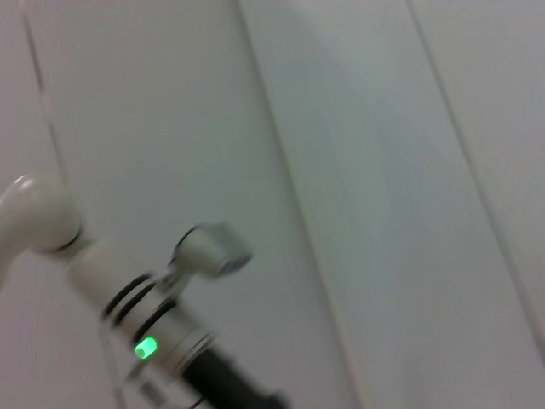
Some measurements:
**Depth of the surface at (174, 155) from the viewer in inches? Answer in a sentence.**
In this image, the depth of the surface at (174, 155) is roughly 36.2 inches.

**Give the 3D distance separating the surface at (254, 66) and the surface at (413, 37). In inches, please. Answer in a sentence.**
As the crow flies, the surface at (254, 66) to the surface at (413, 37) is 15.1 inches.

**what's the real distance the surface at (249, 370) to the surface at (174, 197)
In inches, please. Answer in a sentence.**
The vector from the surface at (249, 370) to the surface at (174, 197) has a length of 12.8 inches.

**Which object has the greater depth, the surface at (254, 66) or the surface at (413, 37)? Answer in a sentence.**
Between the surface at (254, 66) and the surface at (413, 37), the greater distance from the camera belongs to the surface at (254, 66).

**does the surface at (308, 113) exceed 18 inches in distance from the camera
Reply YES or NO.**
YES

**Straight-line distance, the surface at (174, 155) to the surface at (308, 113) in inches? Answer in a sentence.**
As the crow flies, the surface at (174, 155) to the surface at (308, 113) is 9.9 inches.

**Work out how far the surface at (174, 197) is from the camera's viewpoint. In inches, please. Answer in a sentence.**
In camera coordinates, the surface at (174, 197) has a depth of 35.6 inches.

